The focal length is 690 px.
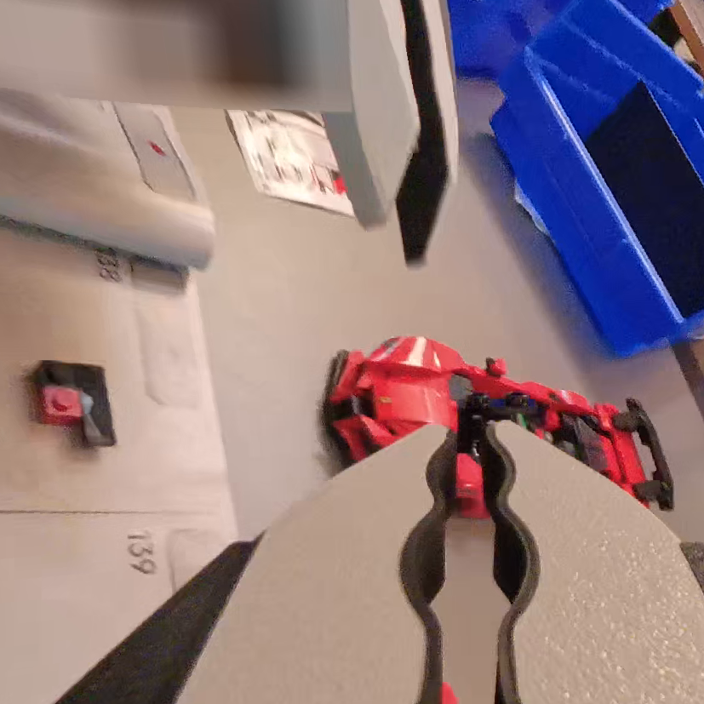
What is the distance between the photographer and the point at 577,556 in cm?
8.5

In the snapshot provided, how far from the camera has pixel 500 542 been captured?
9.8cm

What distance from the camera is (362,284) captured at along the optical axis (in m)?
0.33

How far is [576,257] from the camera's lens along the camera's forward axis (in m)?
0.45

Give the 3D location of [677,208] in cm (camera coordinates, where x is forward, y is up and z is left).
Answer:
(52.9, 11.0, -26.1)

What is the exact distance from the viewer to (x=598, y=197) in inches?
16.74

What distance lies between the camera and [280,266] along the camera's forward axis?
29.8cm

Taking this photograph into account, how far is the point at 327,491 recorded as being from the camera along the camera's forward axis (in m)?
0.10

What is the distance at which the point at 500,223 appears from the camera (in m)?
0.45

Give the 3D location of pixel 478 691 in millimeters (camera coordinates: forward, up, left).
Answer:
(233, -127, -48)

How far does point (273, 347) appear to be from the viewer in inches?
10.62
